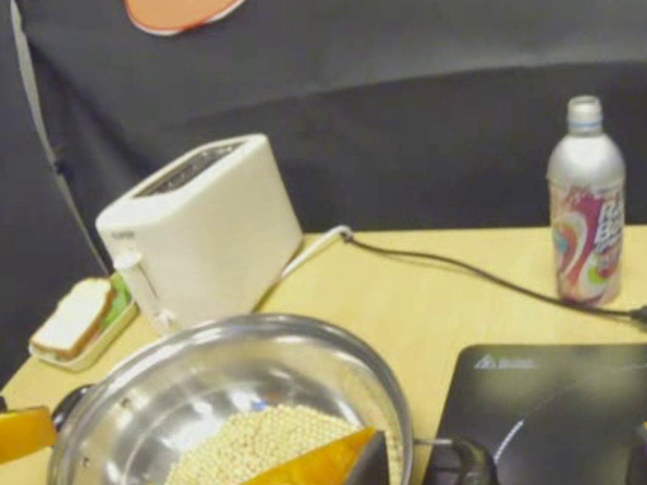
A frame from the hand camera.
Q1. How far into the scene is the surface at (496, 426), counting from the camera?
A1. 25.4 cm

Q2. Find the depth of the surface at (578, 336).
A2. 35.8 cm

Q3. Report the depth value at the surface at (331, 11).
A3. 59.3 cm

